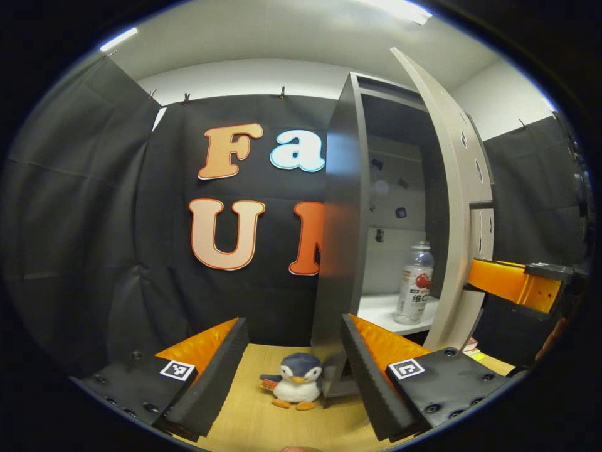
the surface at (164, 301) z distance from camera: 68.1 centimeters
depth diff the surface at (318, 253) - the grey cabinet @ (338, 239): 28.9 centimeters
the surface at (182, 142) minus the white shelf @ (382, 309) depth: 29.5 centimeters
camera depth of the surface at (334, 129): 51.7 centimeters
